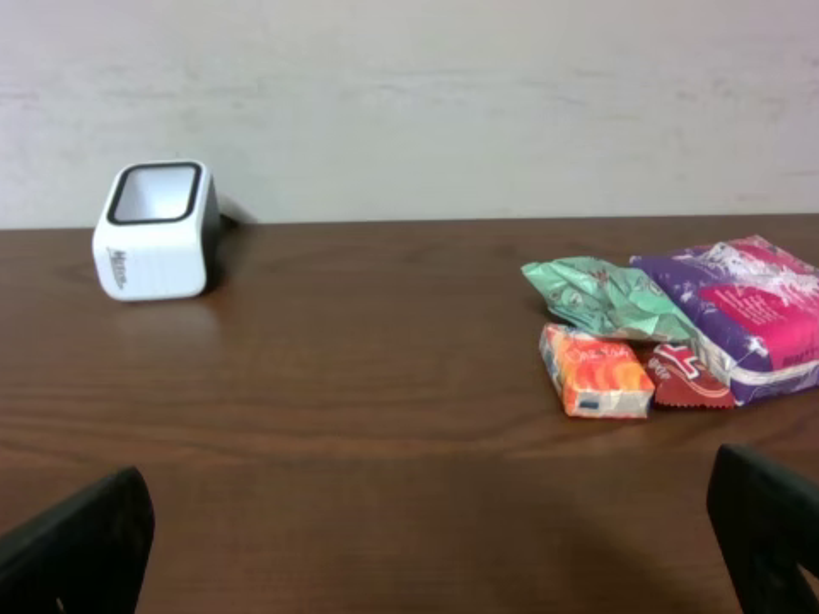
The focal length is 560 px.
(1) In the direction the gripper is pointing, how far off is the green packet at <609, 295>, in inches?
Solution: 10.5 inches.
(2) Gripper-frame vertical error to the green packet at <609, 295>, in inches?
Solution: Down 3.0 inches.
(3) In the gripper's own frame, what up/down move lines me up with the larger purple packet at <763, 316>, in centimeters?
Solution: Down 7.6 centimeters.
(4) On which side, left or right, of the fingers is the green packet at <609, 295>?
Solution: Right.
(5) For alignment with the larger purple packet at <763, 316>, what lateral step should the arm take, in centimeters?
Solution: Right 21.3 centimeters.
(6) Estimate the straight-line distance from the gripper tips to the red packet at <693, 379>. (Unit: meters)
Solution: 0.300 meters.
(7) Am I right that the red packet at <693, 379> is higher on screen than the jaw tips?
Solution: Yes.
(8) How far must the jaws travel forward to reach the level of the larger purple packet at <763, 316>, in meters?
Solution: 0.236 meters.
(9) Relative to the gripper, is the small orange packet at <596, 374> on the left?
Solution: No.
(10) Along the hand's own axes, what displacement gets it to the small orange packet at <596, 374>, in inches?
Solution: Right 4.3 inches, down 4.3 inches, forward 8.7 inches.
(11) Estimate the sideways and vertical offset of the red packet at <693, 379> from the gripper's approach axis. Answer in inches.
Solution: Right 6.7 inches, down 4.4 inches.
